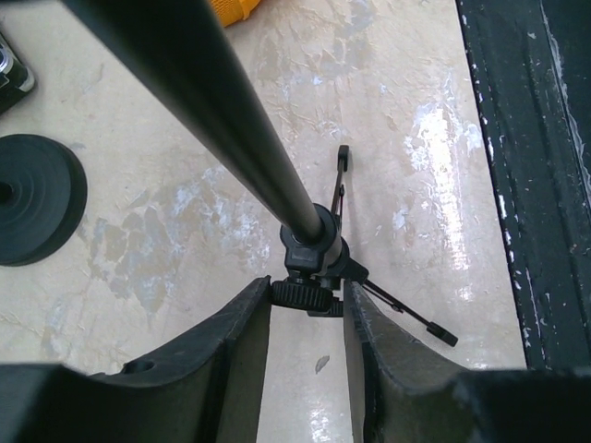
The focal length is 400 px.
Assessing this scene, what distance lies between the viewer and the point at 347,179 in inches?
12.06

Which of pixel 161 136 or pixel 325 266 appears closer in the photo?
pixel 325 266

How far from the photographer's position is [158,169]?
335 millimetres

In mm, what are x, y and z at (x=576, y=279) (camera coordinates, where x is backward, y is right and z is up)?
(-260, 197, -40)

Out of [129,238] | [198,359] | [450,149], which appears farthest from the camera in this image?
[129,238]

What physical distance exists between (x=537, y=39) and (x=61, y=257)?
1.371ft

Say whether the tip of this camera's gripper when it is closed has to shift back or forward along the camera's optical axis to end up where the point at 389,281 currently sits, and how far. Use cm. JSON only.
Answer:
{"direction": "forward", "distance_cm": 13.7}

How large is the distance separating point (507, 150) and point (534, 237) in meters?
0.068

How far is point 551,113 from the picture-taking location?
0.286m

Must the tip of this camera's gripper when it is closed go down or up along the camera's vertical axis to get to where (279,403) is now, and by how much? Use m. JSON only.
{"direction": "down", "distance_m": 0.104}

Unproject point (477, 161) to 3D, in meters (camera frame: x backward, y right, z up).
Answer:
(-0.292, 0.139, 0.046)

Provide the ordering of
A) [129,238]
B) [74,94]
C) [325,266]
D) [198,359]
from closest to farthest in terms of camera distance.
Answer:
[198,359] < [325,266] < [129,238] < [74,94]

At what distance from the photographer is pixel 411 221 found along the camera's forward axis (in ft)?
0.956

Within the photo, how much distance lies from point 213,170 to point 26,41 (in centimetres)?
22.7

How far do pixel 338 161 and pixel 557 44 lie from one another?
0.639 ft

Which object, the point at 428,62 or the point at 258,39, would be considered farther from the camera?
the point at 258,39

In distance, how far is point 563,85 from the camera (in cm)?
28.5

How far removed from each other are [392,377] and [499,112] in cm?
29.2

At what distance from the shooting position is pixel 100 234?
33.1 centimetres

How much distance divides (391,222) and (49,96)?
1.044 ft

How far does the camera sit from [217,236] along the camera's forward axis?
0.314m

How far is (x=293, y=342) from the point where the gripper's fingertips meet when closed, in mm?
153

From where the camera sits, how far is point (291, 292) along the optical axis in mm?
139

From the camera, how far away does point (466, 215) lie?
0.935ft

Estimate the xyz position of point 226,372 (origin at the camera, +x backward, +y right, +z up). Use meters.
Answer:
(-0.084, -0.014, -0.032)

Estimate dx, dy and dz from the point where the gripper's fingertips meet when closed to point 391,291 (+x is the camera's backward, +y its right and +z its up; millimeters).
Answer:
(-135, 66, -25)

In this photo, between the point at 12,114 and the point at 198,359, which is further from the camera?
the point at 12,114
